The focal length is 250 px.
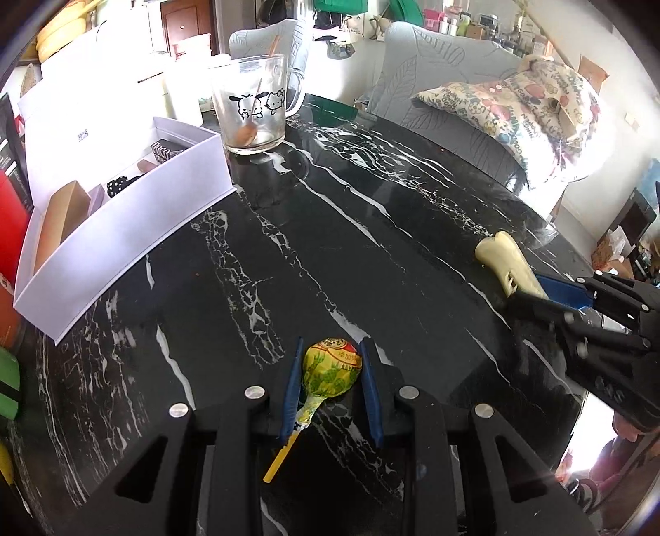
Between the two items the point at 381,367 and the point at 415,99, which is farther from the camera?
the point at 415,99

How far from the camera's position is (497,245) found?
149 mm

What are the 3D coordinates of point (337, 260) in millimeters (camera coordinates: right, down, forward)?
(5, -12, 165)

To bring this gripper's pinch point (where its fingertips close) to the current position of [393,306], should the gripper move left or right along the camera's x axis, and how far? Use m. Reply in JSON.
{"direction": "right", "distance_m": 0.038}

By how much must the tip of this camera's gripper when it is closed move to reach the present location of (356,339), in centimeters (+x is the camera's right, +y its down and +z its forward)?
(1.5, -0.2, 0.4)

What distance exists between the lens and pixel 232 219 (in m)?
0.19

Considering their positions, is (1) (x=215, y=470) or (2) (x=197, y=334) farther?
(2) (x=197, y=334)

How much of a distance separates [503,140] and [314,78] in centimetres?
193.2

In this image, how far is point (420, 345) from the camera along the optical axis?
13.2 centimetres

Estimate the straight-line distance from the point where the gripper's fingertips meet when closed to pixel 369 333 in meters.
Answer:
0.02

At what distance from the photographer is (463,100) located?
0.940ft

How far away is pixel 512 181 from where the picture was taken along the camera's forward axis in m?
0.33

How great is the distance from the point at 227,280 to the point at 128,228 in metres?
0.09

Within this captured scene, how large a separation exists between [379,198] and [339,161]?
0.233 ft

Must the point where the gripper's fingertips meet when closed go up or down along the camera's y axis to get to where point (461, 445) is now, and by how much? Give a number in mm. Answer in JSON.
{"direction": "down", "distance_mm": 21}

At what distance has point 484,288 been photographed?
0.15 m

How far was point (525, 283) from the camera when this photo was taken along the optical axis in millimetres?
135

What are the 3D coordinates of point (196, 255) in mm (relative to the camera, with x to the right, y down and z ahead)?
(-96, -17, 165)

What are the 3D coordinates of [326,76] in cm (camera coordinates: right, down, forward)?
(-1.6, -167.2, 159.4)

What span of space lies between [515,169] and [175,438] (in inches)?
20.20

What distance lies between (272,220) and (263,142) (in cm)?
12.1

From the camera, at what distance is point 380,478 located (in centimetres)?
9.1

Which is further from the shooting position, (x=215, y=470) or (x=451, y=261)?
(x=451, y=261)

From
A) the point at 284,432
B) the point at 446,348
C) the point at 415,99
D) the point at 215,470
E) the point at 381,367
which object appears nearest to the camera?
the point at 215,470

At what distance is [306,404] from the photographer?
11.0cm

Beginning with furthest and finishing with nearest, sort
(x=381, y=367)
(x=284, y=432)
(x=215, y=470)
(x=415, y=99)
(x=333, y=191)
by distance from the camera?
(x=415, y=99) > (x=333, y=191) > (x=381, y=367) > (x=284, y=432) > (x=215, y=470)

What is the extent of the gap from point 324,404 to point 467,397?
0.08m
